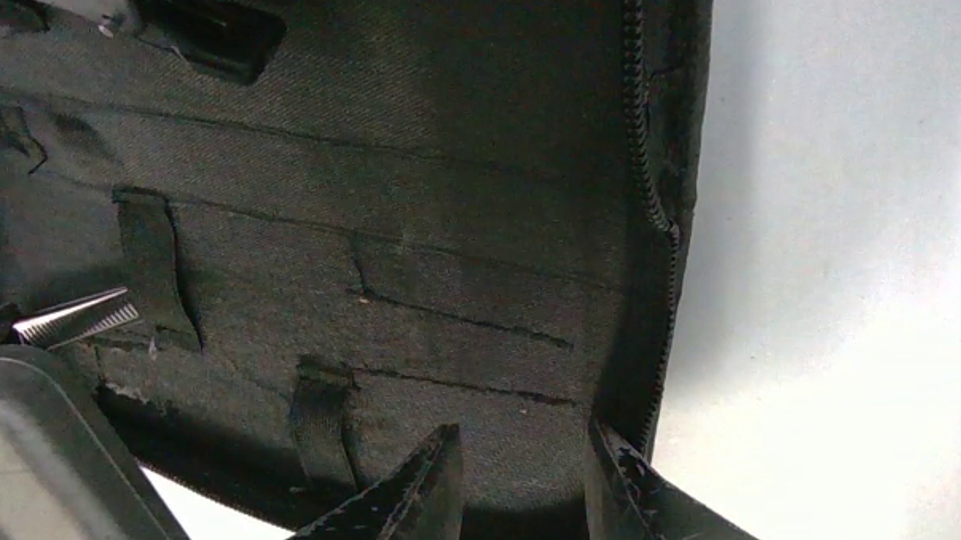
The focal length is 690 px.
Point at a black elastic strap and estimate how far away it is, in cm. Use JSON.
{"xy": [142, 207], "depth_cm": 16.5}
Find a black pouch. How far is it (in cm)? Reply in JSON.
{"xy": [364, 166], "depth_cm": 13.8}
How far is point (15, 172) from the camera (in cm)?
17.5
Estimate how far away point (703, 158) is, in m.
0.119
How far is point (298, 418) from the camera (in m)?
0.178
